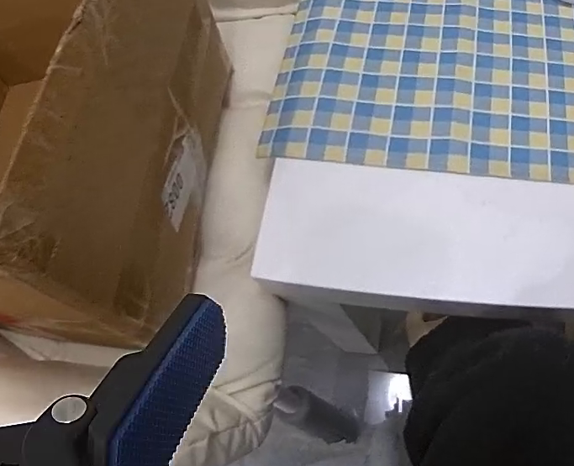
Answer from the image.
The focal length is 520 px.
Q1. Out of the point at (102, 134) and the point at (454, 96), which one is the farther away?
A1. the point at (454, 96)

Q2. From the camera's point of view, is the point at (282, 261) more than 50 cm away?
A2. no

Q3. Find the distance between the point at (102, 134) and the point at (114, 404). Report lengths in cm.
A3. 20.9 cm

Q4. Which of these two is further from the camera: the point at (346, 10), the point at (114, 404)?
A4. the point at (346, 10)

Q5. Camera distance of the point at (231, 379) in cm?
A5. 38.4 cm

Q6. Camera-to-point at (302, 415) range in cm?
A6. 59.2 cm

